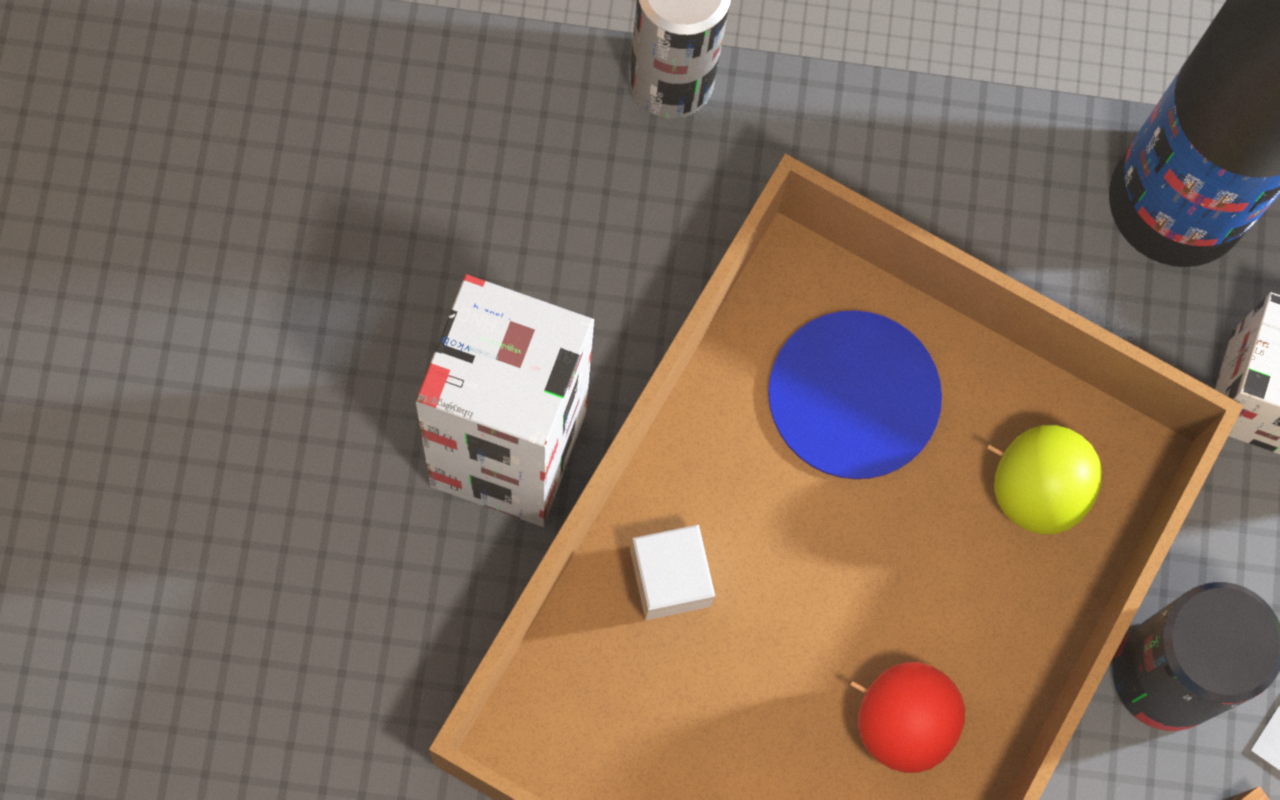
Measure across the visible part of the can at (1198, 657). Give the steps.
True span ≈ 6.4 cm
Opposite edges: (1171, 603), (1225, 711)
Span in pixels = √((1225 − 1171)² + (711 − 603)²) = 121 px
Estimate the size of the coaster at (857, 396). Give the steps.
True span ≈ 10.3 cm
Opposite edges: (794, 333), (915, 455)
Span in pixels = √((915 − 794)² + (455 − 333)²) = 172 px
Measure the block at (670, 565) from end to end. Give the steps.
True span ≈ 4.7 cm
Opposite edges: (663, 532), (681, 612)
Span in pixels = √((681 − 663)² + (612 − 532)²) = 82 px
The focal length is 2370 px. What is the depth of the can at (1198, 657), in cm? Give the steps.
Distance from the camera = focal length × true span / span in pixels = 2370 × 6.4 / 121 = 125.4 cm
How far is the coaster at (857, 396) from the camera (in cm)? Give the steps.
Distance from the camera = focal length × true span / span in pixels = 2370 × 10.3 / 172 = 141.9 cm
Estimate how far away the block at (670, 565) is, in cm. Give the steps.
Distance from the camera = focal length × true span / span in pixels = 2370 × 4.7 / 82 = 135.8 cm
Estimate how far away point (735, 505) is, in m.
1.399
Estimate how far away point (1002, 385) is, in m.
1.426
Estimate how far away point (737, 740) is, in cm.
136.3
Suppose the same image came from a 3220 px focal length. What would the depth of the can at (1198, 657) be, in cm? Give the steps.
Distance from the camera = focal length × true span / span in pixels = 3220 × 6.4 / 121 = 170.3 cm
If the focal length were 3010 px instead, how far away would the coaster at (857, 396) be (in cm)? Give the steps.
Distance from the camera = focal length × true span / span in pixels = 3010 × 10.3 / 172 = 180.3 cm
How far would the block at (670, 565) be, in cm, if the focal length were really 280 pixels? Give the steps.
Distance from the camera = focal length × true span / span in pixels = 280 × 4.7 / 82 = 16.0 cm
